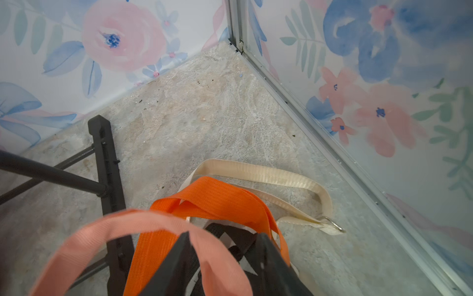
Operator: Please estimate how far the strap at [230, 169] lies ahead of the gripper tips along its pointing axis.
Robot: roughly 154 millimetres
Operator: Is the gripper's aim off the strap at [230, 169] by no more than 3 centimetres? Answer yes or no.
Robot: no
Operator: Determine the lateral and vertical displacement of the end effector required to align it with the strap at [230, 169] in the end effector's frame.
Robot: right: 5 millimetres, then down: 54 millimetres
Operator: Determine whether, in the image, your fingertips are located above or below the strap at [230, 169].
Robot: below
